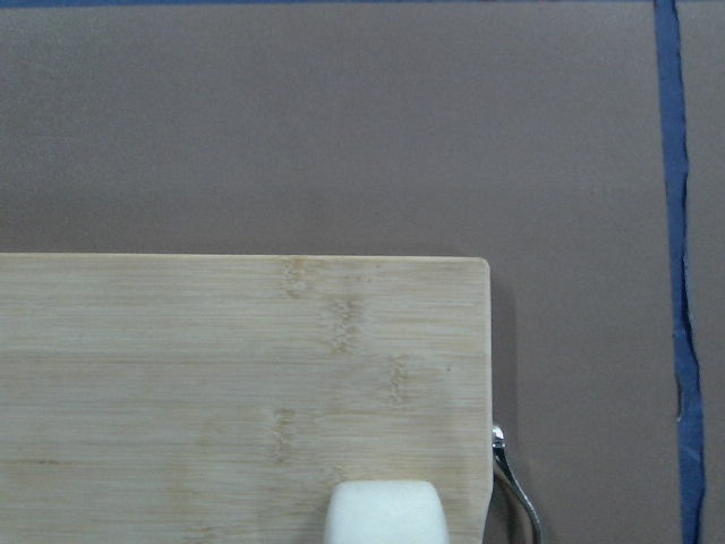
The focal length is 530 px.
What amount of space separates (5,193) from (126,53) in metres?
0.075

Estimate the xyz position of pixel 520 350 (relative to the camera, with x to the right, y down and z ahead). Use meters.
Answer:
(0.061, 0.029, 0.203)

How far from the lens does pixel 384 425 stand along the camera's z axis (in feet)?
0.606

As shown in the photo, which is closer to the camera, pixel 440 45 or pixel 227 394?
pixel 227 394

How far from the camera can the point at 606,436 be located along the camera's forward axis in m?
0.199

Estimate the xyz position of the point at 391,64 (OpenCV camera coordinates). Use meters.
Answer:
(0.012, -0.086, 0.215)

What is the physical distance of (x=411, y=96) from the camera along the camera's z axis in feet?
0.701

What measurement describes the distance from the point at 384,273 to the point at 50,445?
5.31 inches

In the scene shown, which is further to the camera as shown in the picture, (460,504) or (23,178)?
(23,178)

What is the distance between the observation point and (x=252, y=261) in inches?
7.54

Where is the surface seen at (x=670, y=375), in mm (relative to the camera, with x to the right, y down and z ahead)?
(118, 39, 201)

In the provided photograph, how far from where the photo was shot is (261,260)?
0.191 meters

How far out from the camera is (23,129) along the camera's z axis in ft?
0.701

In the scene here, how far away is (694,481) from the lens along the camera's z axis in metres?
0.197

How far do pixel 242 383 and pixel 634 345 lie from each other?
0.149m

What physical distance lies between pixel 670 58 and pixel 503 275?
11.3 centimetres

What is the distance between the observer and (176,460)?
186 millimetres

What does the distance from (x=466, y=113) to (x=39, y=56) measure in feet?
0.582

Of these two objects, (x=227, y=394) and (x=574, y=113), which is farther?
(x=574, y=113)

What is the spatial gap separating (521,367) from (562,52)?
0.128 m

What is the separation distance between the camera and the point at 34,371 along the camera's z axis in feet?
0.625
